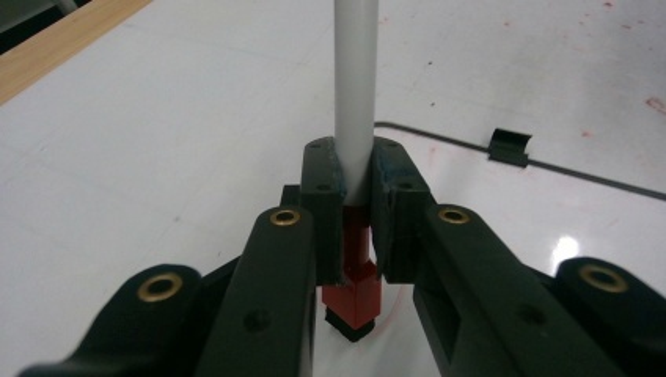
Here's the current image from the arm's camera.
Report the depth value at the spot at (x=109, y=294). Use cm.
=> Approx. 13.3 centimeters
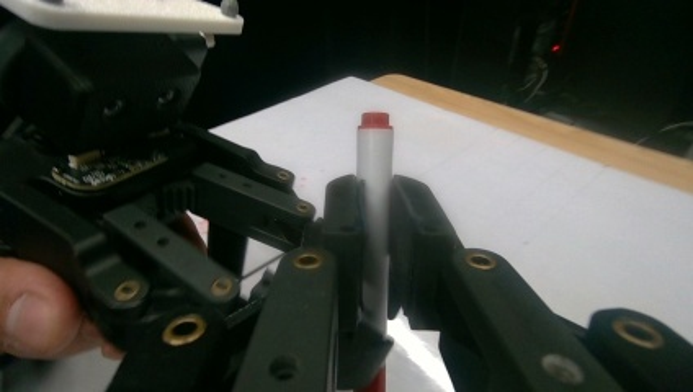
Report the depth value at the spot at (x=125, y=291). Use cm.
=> Approx. 9.2 centimeters
